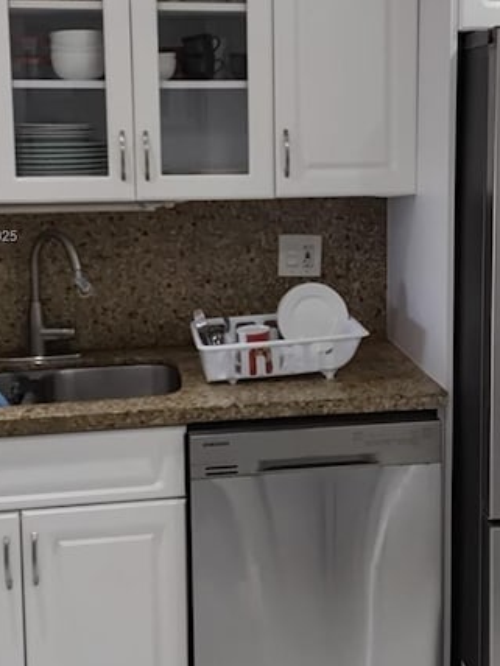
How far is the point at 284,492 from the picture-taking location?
2.37 m

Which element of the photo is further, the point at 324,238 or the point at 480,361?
the point at 324,238

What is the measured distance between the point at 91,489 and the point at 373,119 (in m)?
1.18

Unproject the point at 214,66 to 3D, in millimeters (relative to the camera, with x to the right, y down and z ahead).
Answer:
(-96, -708, 2526)

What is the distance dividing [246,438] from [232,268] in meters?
0.72

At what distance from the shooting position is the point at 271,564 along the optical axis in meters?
2.41

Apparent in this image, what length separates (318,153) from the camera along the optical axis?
2562mm

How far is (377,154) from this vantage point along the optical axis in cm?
256

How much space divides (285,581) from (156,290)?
95 centimetres

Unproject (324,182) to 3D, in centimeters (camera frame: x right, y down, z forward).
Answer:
(20, -41, 258)

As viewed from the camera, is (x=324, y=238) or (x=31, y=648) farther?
(x=324, y=238)

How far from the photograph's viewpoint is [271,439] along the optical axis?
2354 mm

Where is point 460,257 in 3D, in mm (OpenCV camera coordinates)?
(520, -186, 2363)

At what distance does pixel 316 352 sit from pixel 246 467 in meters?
0.35

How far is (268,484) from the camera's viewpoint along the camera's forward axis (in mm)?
2370

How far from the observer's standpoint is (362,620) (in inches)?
97.0

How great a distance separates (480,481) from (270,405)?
527 mm

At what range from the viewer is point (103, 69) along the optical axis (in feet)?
8.14

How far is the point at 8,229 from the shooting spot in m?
2.82

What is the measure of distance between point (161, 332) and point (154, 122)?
692 mm

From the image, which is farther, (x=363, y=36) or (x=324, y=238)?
(x=324, y=238)
